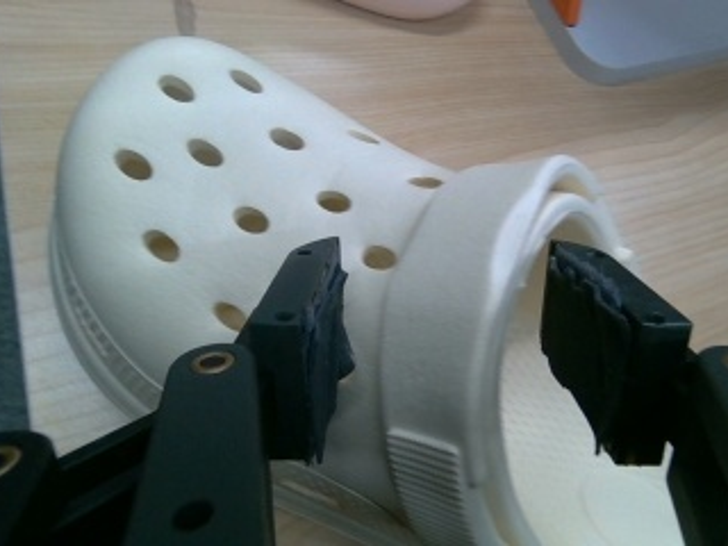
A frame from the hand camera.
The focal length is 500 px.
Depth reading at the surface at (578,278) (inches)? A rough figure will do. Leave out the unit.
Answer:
3
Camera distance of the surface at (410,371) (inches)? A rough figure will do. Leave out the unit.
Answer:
4
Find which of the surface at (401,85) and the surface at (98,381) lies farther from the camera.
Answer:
surface at (401,85)
